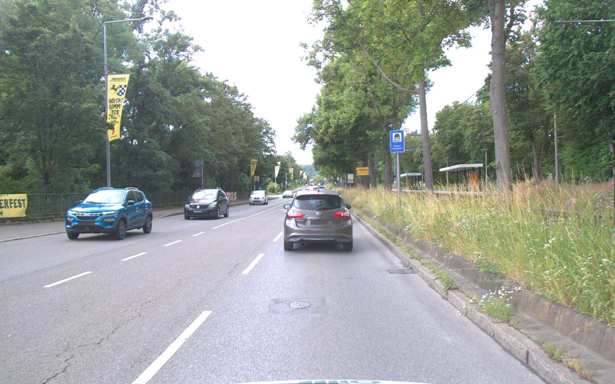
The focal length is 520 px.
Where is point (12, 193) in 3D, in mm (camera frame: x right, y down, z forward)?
(-13654, 182, 23533)

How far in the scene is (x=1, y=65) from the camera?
23547mm

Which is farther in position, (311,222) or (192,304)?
(311,222)

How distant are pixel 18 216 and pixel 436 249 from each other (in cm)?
1848

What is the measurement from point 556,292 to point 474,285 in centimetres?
219

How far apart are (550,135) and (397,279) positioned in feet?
125

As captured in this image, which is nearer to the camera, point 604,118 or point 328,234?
point 328,234

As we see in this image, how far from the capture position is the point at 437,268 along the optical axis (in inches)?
353

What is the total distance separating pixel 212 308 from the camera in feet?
22.5

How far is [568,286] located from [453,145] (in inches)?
2585

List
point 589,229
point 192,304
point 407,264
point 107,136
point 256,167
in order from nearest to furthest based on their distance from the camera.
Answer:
point 589,229, point 192,304, point 407,264, point 107,136, point 256,167

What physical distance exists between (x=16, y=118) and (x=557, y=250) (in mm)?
27823

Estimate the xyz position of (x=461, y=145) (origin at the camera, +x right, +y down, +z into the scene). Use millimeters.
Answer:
(19800, -5552, 68674)

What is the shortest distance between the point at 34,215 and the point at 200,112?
2598cm

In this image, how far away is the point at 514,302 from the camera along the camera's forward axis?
5.96 metres

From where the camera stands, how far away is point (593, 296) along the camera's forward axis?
469 centimetres

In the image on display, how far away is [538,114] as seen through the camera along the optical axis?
4383 centimetres

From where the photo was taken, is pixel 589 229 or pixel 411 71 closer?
pixel 589 229

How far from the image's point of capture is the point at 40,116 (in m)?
24.5

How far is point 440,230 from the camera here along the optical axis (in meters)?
10.8

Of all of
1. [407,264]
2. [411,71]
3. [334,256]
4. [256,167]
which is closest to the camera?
[407,264]

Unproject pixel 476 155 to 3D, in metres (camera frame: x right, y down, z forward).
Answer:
(19.58, -3.86, 61.78)

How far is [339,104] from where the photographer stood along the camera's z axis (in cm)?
3538
